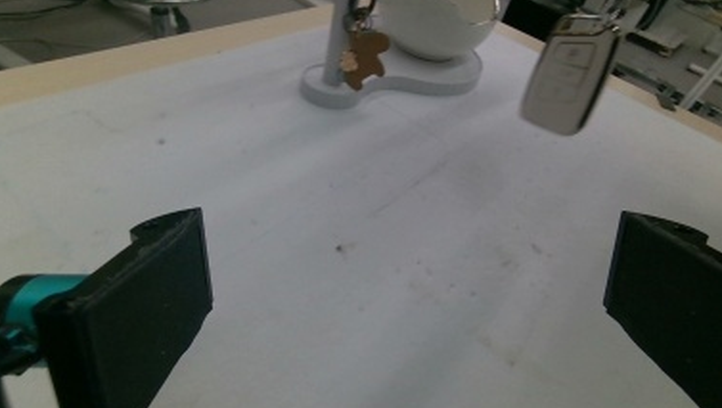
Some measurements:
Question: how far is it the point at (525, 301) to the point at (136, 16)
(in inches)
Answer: 78.9 inches.

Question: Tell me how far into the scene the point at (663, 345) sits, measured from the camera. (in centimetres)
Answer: 7.9 centimetres.

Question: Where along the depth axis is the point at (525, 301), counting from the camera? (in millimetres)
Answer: 266 millimetres.

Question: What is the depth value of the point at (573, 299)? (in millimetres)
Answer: 276 millimetres.

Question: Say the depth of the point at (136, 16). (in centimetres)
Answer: 174.6 centimetres.

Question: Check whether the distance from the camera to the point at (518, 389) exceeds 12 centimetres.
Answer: Yep.

